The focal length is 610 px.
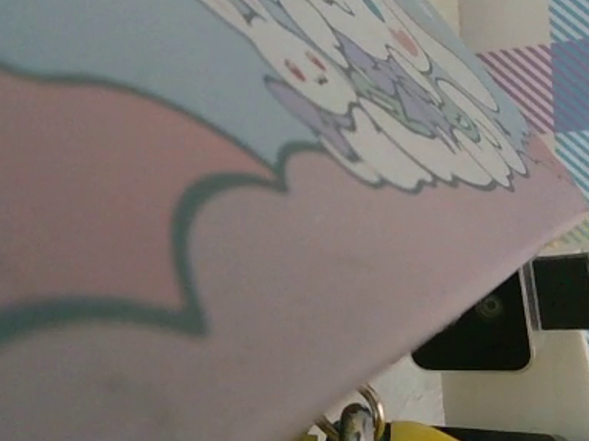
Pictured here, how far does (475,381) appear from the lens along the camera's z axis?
0.638ft

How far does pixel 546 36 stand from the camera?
0.58m

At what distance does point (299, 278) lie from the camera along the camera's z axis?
59mm

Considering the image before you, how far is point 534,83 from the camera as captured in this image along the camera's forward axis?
0.59 meters

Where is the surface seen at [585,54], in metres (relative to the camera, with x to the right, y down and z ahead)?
(0.281, -0.161, 0.564)

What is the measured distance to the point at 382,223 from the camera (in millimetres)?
76

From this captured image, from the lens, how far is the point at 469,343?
18.8 centimetres

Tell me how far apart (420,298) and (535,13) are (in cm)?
59.4

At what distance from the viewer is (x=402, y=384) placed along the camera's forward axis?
1.322 ft

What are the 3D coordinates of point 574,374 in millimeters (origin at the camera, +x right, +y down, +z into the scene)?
(87, 48, 180)

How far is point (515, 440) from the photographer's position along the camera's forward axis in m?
0.17

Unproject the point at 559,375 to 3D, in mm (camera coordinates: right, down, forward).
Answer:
(83, 49, 182)

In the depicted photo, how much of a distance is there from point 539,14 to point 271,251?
24.04 inches

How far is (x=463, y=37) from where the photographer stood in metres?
0.62
